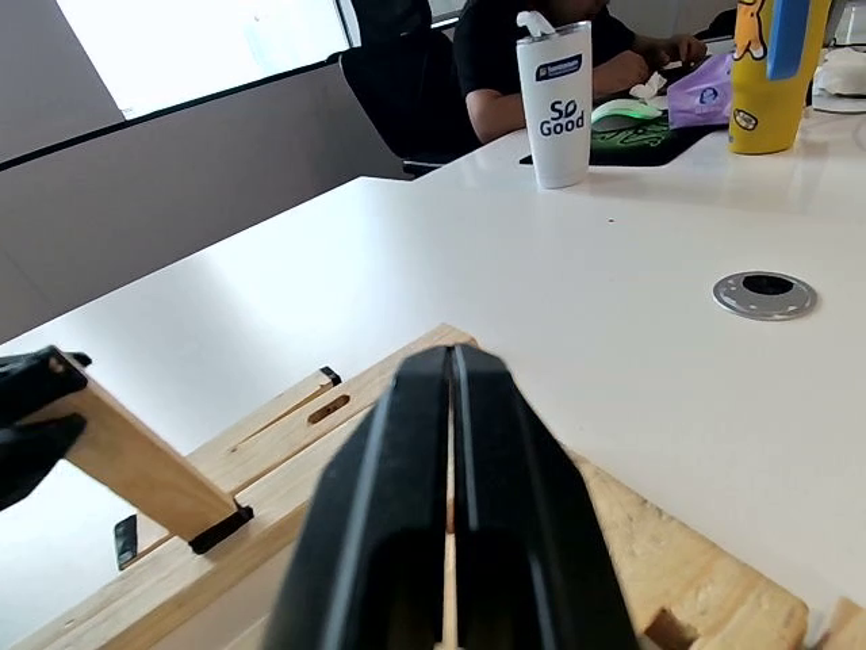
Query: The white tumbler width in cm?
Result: 7.8 cm.
